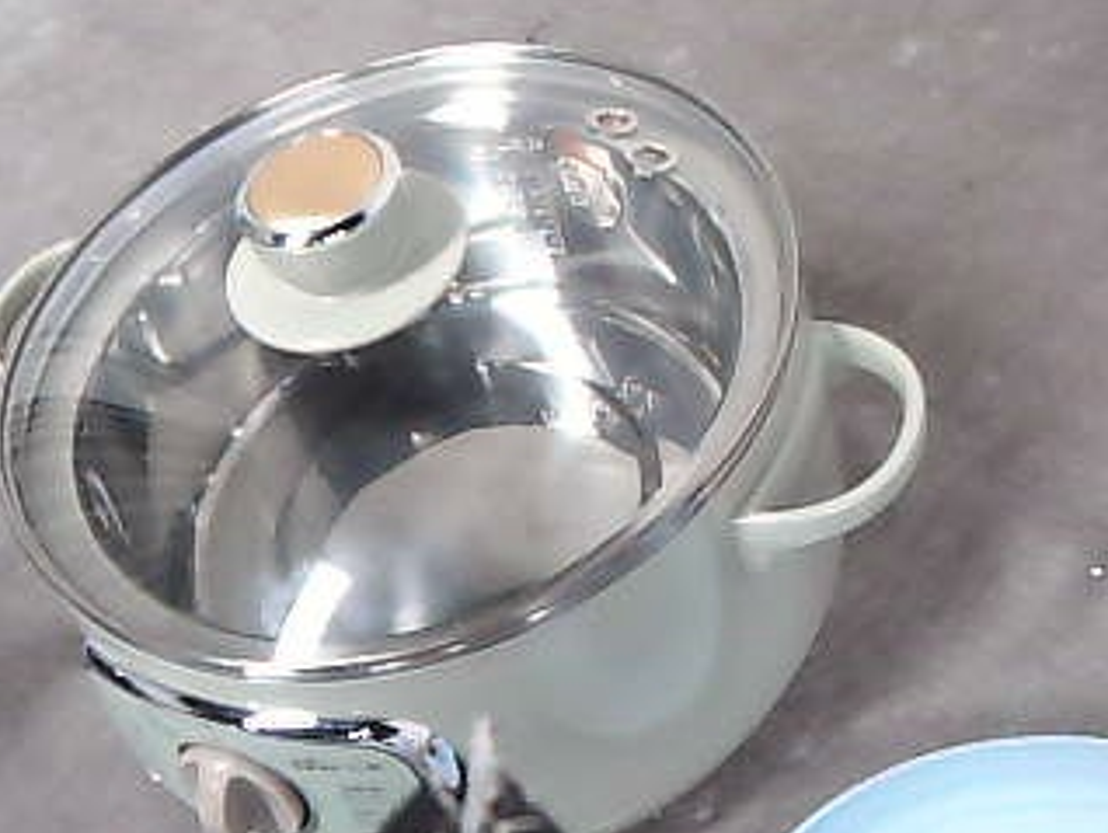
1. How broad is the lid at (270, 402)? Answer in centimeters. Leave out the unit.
23.5
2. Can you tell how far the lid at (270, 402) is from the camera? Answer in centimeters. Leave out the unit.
52.2
